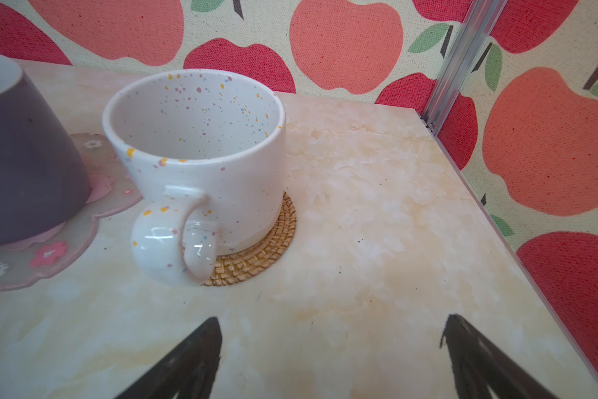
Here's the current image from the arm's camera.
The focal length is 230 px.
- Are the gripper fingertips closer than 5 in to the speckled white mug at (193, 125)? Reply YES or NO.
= NO
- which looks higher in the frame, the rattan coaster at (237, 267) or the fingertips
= the rattan coaster at (237, 267)
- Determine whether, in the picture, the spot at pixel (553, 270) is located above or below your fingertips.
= above
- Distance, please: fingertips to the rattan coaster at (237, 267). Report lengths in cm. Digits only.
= 10.6
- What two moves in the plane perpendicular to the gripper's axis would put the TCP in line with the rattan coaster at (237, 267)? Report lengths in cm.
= left: 7.2, then down: 3.2
